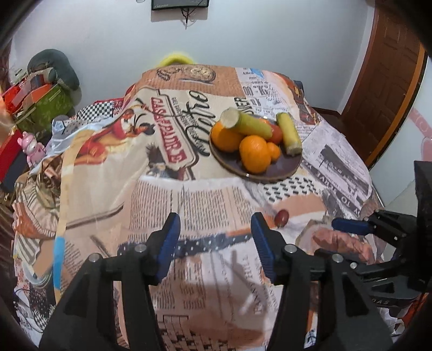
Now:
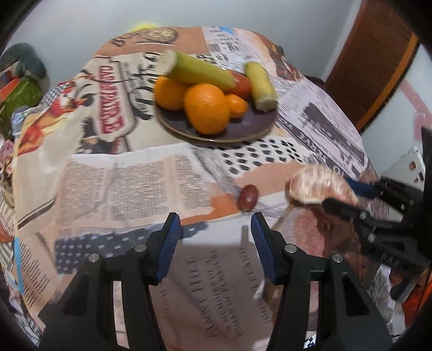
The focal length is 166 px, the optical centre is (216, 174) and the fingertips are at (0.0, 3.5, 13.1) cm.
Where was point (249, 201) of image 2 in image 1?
[283, 220]
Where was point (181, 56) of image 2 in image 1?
[241, 114]
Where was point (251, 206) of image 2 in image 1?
[284, 224]
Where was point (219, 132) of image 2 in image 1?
[262, 172]
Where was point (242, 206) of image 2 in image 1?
[277, 223]
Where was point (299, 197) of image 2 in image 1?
[315, 219]
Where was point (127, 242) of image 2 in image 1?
[198, 246]
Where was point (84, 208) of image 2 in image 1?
[159, 219]
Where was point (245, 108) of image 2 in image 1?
[279, 153]
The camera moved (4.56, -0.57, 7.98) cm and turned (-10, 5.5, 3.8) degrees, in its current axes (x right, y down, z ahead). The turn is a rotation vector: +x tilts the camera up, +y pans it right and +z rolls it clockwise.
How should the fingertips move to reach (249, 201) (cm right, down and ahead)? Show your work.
Same point in image 1: (283, 220)
Lens distortion: too large to triangulate
Depth ≈ 15.8 cm
Right of the camera = (x − centre x) × depth / focal length = (249 − 216) × 15.8 / 166 = 3.1 cm
Down from the camera = (y − centre y) × depth / focal length = (201 − 174) × 15.8 / 166 = 2.6 cm
From the fingertips = (right, down, depth) − fingertips = (3.1, 2.6, 15.8) − (0.0, 3.5, 13.1) = (3.1, -0.9, 2.7) cm
Is that point where the fingertips would close? no
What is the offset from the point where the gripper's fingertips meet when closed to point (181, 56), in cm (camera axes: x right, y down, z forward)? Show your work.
Same point in image 1: (241, 114)
Lens distortion: too large to triangulate
Depth ≈ 14.2 cm
Right of the camera ≈ -3.8 cm
Down from the camera ≈ -12.6 cm
From the fingertips = (right, down, depth) − fingertips = (-3.8, -12.6, 14.2) − (0.0, 3.5, 13.1) = (-3.8, -16.1, 1.1) cm
Is that point where the fingertips would close? no
